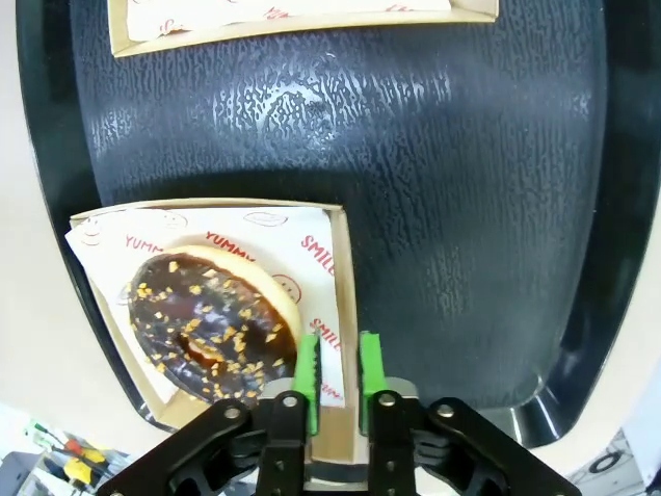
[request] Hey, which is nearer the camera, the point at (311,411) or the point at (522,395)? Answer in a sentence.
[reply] The point at (311,411) is nearer.
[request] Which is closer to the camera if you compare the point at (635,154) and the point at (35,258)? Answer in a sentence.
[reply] It looks like the point at (635,154) is nearer.
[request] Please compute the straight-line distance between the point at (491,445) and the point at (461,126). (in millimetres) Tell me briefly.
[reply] Somewhere around 116 mm.
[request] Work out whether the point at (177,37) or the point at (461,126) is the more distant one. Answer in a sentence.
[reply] That would be the point at (461,126).
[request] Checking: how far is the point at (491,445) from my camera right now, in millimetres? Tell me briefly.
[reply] Roughly 76 mm from the viewpoint.
